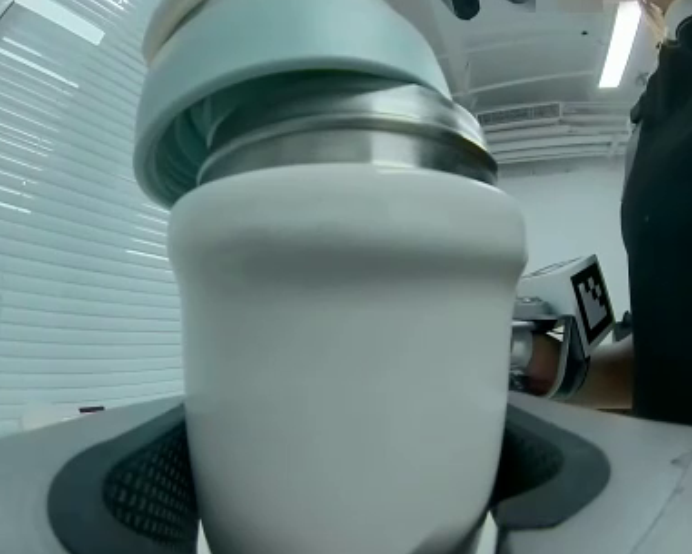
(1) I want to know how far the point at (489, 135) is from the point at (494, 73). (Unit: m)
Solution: They're about 0.665 m apart.
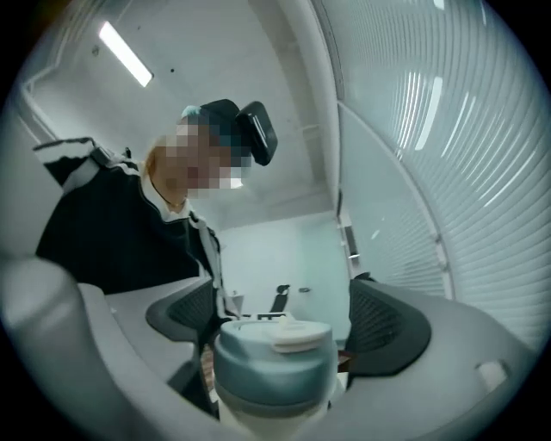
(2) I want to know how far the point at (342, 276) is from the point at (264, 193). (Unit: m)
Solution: They're about 2.700 m apart.
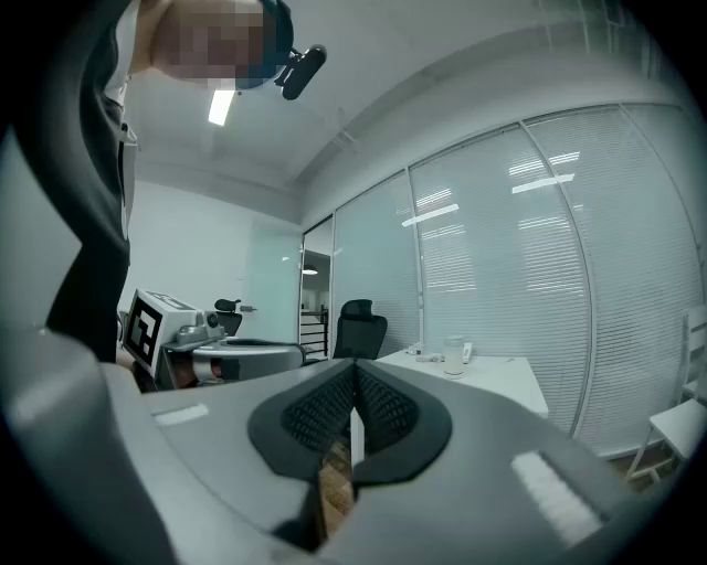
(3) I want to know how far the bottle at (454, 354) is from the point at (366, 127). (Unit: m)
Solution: They're about 2.828 m apart.
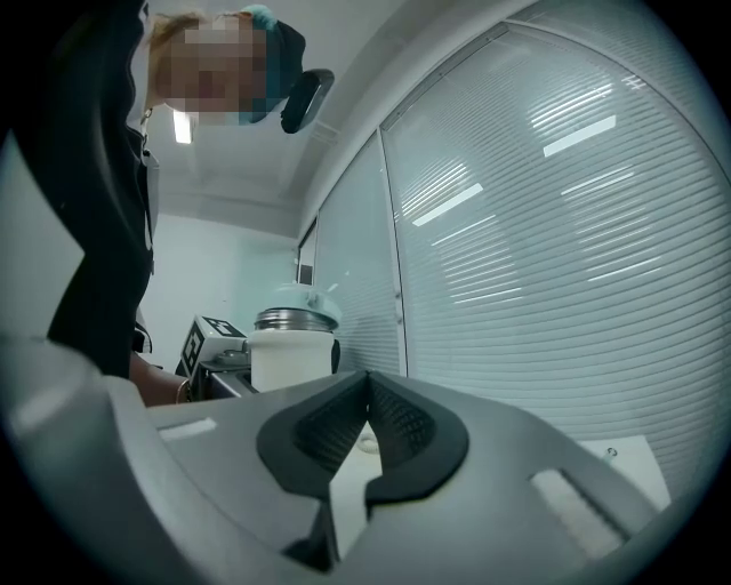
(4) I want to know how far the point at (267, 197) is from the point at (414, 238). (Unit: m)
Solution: They're about 2.967 m apart.
